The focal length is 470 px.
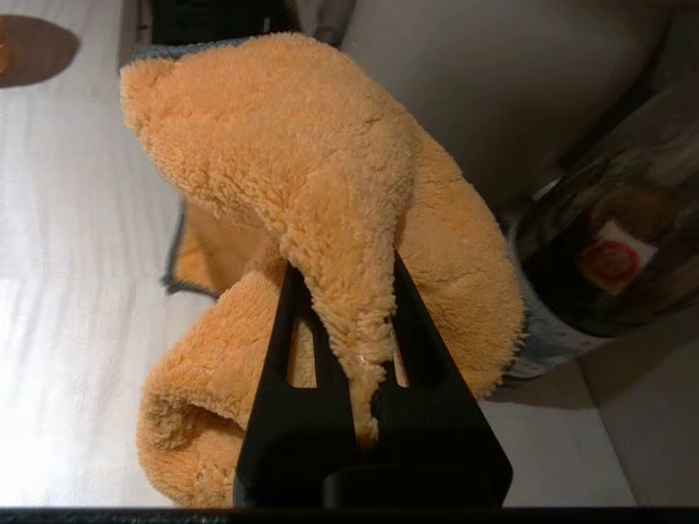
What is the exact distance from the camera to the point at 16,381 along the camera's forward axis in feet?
0.626

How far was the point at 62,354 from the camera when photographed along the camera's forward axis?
0.202 m

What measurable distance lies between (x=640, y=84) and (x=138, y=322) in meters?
0.257

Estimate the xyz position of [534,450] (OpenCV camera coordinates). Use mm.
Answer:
(97, 100, 256)

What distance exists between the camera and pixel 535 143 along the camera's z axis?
22.7cm

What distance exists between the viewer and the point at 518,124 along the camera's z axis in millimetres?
218

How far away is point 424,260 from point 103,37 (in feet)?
1.012

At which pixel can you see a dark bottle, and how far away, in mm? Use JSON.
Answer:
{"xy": [627, 254], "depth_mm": 158}

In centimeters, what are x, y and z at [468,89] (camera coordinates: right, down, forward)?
(5.1, -7.5, 21.0)

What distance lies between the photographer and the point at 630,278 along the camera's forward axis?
160 millimetres

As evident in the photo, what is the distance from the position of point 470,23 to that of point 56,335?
22.6 centimetres

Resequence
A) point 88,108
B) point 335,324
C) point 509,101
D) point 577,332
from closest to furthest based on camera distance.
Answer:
1. point 335,324
2. point 577,332
3. point 509,101
4. point 88,108

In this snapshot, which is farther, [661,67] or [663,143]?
[661,67]

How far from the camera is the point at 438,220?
134 millimetres

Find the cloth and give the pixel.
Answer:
[292,168]

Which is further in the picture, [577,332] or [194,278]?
[194,278]

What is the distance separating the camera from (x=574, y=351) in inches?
7.86

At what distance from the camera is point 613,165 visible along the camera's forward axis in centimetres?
15.7

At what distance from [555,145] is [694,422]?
5.73 inches
